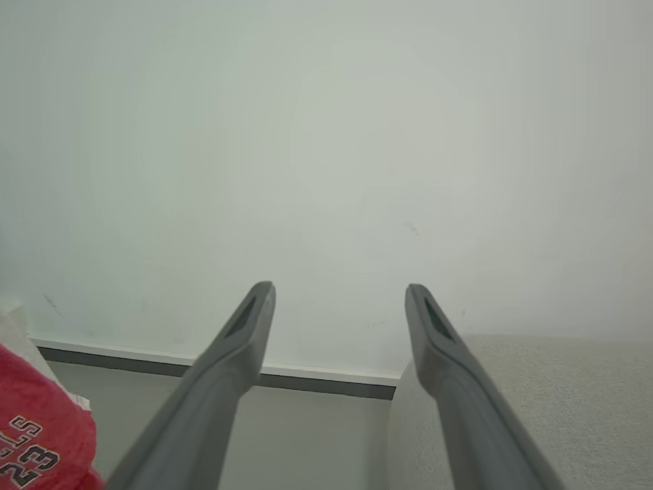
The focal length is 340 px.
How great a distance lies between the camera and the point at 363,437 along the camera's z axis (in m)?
0.705

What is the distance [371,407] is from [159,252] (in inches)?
24.80

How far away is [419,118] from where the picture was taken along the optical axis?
64.3 cm

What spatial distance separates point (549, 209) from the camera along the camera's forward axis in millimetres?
651

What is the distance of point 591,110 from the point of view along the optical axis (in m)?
0.594

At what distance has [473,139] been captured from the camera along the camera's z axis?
63.8 cm

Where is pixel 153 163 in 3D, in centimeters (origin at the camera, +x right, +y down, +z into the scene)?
(-36.8, -17.2, 74.0)

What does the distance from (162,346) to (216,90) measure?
2.071 ft

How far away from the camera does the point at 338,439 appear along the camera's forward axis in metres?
0.701

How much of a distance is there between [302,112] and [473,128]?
1.075 ft

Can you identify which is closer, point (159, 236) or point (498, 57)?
point (498, 57)

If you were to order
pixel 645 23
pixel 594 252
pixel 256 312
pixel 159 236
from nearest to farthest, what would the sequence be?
pixel 256 312 → pixel 645 23 → pixel 594 252 → pixel 159 236

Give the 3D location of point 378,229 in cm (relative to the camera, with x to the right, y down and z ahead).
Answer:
(11.0, -3.3, 71.2)

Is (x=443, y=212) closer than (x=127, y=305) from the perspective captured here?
Yes

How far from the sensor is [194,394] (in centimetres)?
7.0

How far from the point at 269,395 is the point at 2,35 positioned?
0.976 m

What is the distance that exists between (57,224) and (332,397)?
30.93 inches

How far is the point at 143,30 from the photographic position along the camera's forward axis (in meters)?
0.669

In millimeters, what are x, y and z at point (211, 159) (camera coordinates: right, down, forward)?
(-239, -176, 720)

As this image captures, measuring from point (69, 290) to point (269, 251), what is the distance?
0.546 metres

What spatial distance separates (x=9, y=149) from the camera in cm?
77.6

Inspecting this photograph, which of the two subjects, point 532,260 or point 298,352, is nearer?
point 532,260

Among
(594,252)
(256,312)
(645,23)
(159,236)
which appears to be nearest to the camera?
(256,312)
